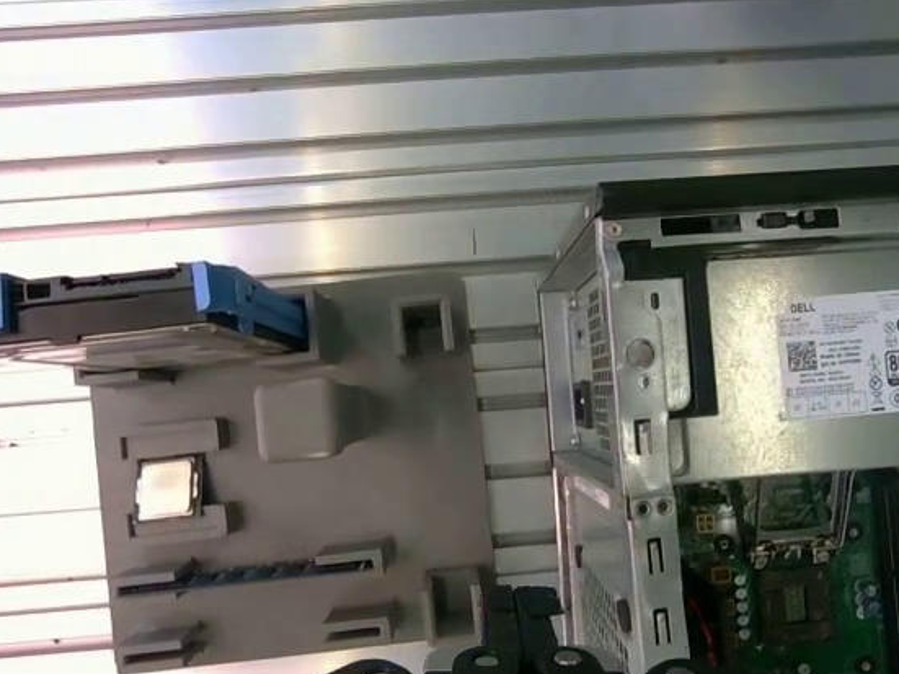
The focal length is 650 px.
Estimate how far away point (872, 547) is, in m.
0.36
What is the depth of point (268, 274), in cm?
37.8
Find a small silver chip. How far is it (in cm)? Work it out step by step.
Location: (168, 482)
Endpoints: (136, 489), (198, 489)
Apparent size = 198 - 136 = 62 px
Physical size: about 3.4 cm
Distance from the camera = focal length * physical size / apparent size = 650 * 3.4 / 62 = 35.6 cm
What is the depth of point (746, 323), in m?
0.22
